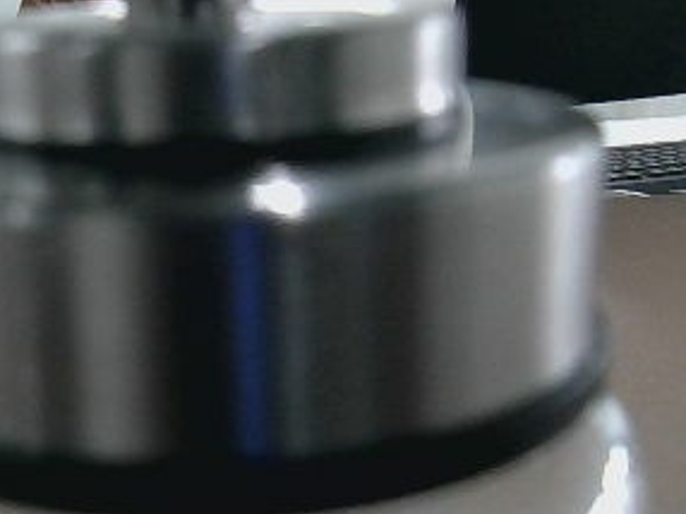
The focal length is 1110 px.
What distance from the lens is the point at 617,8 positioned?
79.7cm

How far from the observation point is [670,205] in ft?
2.24

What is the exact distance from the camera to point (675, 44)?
0.83 m

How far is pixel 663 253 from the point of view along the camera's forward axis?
23.56 inches

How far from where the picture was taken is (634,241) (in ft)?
2.02

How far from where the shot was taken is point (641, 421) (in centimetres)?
40.9

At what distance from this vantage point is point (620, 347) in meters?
0.48

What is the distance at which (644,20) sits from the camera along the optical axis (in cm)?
81.1

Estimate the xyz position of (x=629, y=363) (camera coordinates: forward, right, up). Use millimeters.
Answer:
(460, 114, -43)

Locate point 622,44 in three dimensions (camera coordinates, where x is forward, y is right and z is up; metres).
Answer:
(0.811, 0.190, 0.145)

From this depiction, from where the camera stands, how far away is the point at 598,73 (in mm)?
812
